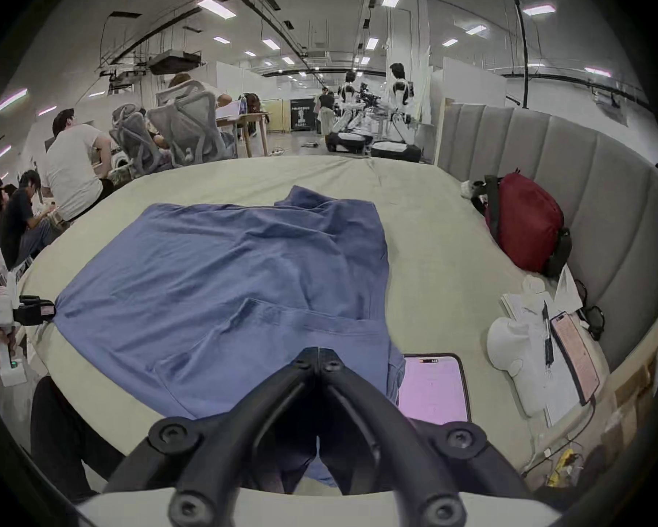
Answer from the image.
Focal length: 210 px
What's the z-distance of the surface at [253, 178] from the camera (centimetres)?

64.4 cm

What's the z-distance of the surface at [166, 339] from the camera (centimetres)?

18.8 cm

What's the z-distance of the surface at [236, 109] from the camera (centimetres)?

146.2 cm

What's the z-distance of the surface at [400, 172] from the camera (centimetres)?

74.6 cm

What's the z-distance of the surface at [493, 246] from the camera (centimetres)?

36.4 cm

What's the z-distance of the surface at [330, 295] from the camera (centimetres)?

25.6 cm

